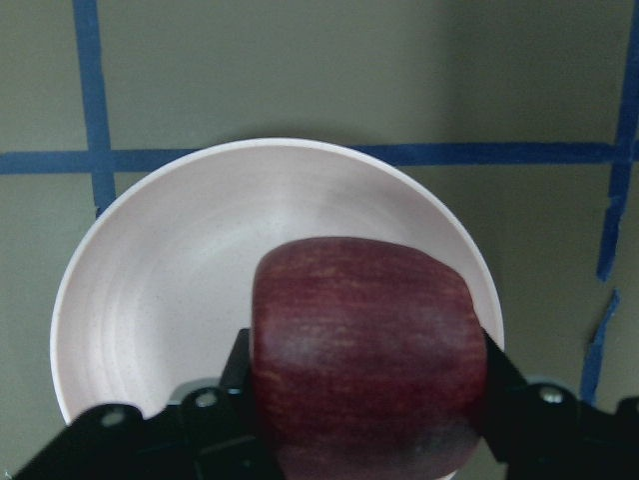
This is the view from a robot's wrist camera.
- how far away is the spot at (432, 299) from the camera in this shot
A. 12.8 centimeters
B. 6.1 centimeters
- A
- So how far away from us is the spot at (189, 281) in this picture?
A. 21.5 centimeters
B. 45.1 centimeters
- A
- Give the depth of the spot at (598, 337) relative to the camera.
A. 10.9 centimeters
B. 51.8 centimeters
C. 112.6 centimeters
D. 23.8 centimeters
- D
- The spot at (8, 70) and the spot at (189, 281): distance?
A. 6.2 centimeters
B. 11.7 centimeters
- B
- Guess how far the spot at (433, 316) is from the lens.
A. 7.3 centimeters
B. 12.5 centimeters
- B
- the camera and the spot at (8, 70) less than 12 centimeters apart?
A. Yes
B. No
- B
